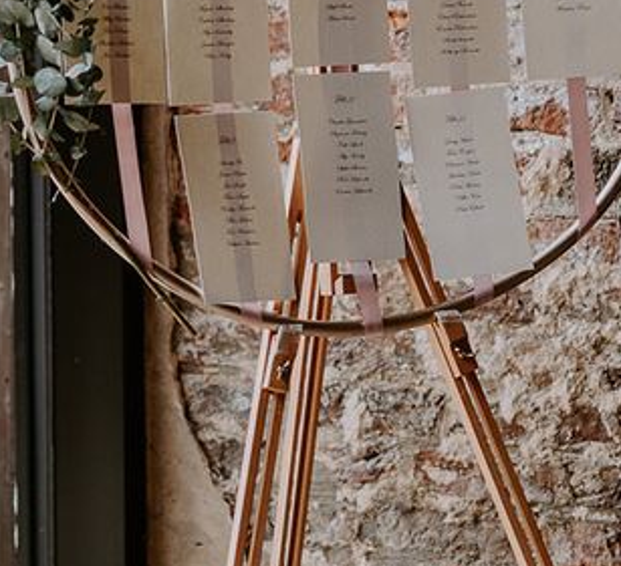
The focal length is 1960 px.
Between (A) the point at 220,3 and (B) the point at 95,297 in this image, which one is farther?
(B) the point at 95,297

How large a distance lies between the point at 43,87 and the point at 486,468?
2.09 feet

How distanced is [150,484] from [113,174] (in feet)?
1.44

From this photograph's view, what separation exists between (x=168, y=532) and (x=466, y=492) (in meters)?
0.44

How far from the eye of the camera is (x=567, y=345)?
2599mm

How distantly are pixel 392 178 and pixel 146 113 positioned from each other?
30.8 inches

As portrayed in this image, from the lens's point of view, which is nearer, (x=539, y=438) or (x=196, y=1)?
(x=196, y=1)

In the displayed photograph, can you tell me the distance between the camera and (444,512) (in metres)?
2.65

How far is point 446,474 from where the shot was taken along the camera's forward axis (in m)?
2.65

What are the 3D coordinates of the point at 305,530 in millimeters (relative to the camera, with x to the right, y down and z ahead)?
(-7, 320, 2511)

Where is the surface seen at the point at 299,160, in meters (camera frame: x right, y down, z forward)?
(-0.01, -0.13, 2.10)

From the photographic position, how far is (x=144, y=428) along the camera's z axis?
2.76 metres

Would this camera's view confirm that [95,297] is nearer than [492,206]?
No

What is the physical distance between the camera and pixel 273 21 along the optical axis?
104 inches

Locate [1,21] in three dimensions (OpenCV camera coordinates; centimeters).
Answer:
(-32, -27, 204)

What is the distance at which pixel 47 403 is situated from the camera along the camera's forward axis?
271 centimetres

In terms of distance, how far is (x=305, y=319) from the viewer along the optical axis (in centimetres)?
216

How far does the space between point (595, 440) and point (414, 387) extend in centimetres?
26

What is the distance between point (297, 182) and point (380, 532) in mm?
666

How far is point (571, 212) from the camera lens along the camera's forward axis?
8.53 ft

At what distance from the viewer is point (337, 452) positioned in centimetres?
269
